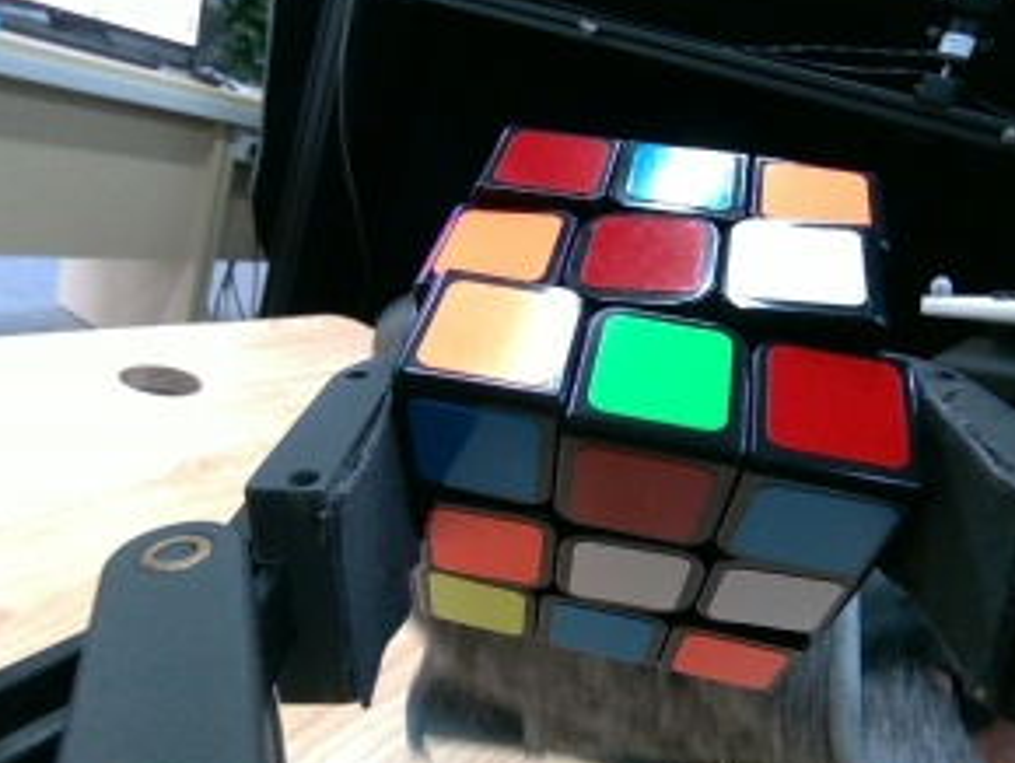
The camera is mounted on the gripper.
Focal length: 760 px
A gripper closing on the colour-tiled puzzle cube at (652, 393) needs an opening of about 6 centimetres.
